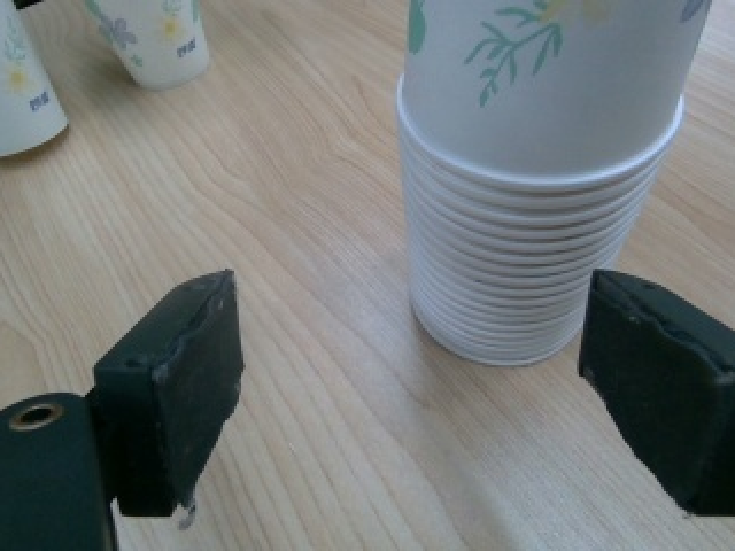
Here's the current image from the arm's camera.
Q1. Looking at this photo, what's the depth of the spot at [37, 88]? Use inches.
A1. About 10.9 in.

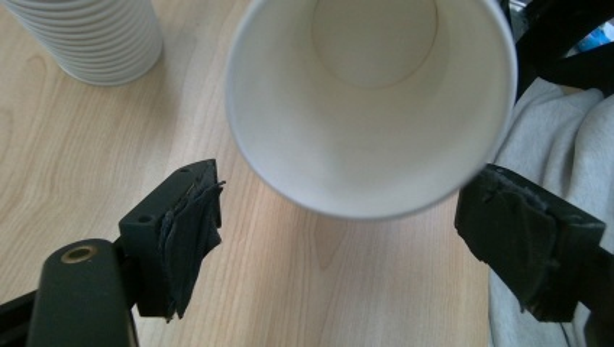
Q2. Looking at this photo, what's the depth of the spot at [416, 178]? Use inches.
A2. About 3.8 in.

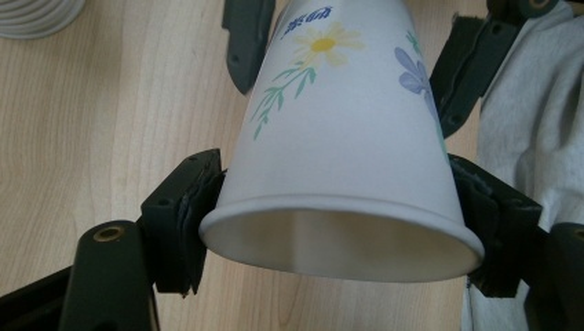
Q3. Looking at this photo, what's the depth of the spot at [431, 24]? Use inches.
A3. About 8.5 in.

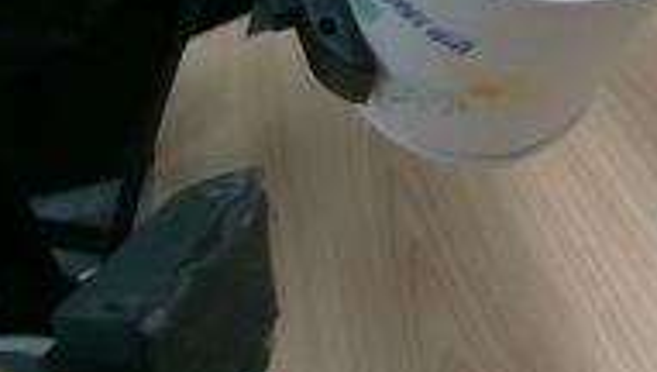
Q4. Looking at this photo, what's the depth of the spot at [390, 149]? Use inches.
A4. About 14.3 in.

